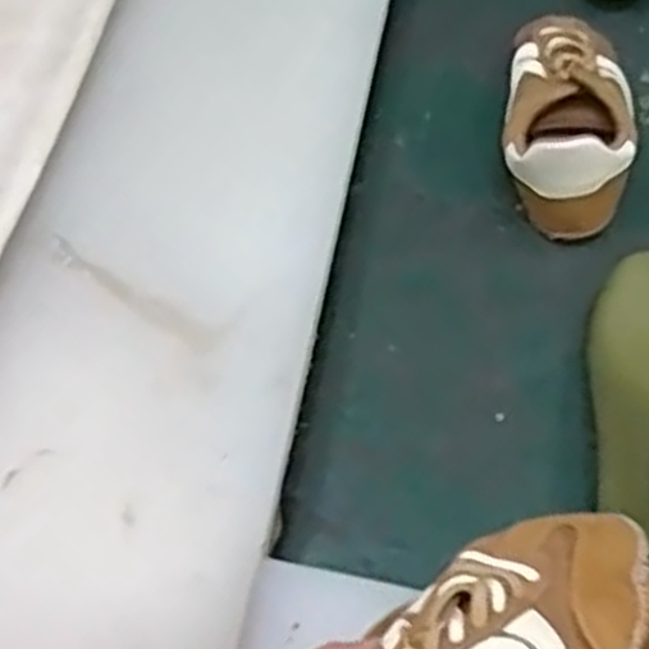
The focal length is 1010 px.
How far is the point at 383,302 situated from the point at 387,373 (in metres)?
0.064

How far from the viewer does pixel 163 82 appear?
2.547 feet

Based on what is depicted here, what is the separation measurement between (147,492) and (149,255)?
19.7cm

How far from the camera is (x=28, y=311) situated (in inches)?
26.08

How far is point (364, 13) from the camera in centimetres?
87.1

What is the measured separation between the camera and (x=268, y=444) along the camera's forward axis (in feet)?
2.067

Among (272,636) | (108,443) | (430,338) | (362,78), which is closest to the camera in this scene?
(272,636)

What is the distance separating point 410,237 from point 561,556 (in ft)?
1.172

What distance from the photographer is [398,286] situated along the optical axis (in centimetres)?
75.5

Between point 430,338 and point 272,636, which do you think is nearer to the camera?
point 272,636

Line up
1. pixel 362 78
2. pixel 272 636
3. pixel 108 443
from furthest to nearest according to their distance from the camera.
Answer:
pixel 362 78 → pixel 108 443 → pixel 272 636

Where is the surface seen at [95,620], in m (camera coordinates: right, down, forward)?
(-0.130, 0.167, 0.569)

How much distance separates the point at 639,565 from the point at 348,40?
1.702 feet

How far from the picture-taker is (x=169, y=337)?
26.05 inches

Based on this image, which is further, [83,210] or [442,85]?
[442,85]

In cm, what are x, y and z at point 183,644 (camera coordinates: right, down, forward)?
(-7.8, 17.6, 56.3)

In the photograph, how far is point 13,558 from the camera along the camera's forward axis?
58.3 cm

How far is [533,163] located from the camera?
2.430ft

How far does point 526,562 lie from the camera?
476 millimetres

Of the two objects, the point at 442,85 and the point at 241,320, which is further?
the point at 442,85

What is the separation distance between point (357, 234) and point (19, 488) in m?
0.328

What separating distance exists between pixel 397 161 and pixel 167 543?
1.242ft

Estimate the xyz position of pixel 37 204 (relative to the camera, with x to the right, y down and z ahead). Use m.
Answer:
(-0.211, -0.088, 0.722)
